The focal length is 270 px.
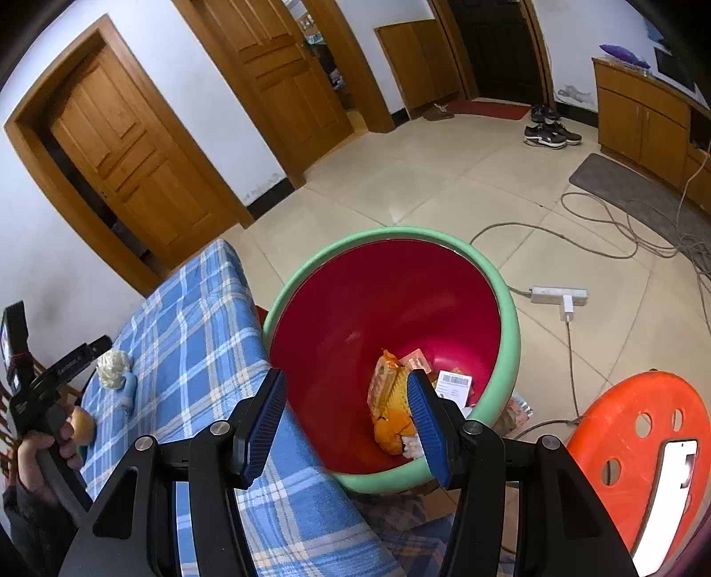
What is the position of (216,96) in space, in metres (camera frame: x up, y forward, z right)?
(1.239, 1.146, -0.796)

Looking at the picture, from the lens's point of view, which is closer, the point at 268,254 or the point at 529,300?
the point at 529,300

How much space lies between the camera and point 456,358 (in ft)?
1.293

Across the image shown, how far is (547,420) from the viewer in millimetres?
491

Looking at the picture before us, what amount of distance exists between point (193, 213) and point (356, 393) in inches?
76.88

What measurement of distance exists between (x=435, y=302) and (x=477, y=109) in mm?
2254

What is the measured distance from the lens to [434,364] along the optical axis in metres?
0.409

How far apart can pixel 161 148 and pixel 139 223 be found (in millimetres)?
635

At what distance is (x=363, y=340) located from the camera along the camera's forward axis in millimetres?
382

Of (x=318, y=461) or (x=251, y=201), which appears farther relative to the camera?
(x=251, y=201)

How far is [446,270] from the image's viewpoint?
264 millimetres

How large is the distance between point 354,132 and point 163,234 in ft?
6.128

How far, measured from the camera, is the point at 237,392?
21.3 cm

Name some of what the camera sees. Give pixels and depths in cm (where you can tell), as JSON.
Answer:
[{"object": "white ball", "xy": [111, 362]}, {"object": "power strip", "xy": [557, 294], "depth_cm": 61.2}, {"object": "bin", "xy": [507, 320], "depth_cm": 15.8}, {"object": "white labelled box", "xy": [453, 384], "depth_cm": 35.5}, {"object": "orange stool", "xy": [640, 444]}]

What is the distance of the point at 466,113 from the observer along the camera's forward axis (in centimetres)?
164.7

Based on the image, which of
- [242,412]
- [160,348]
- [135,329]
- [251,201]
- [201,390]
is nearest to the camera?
[242,412]

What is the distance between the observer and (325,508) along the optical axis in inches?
5.19

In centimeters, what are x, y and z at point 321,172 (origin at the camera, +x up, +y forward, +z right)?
(94.8, 182.1, -19.8)
